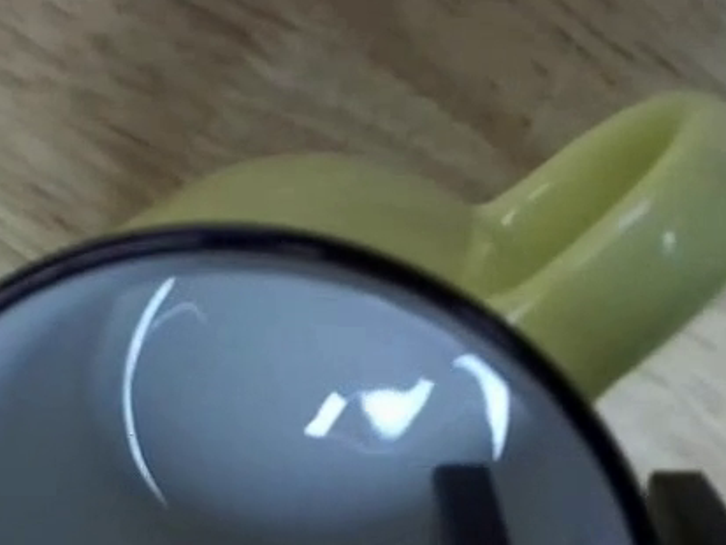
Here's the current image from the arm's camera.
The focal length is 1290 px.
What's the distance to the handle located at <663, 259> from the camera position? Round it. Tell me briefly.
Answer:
Approximately 15 cm.
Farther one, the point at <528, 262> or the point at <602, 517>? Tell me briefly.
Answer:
I think the point at <528, 262>.
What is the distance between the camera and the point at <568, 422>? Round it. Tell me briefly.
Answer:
Around 13 cm.
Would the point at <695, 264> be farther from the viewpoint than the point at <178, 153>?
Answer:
no
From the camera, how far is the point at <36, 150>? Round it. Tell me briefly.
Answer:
Roughly 22 cm.
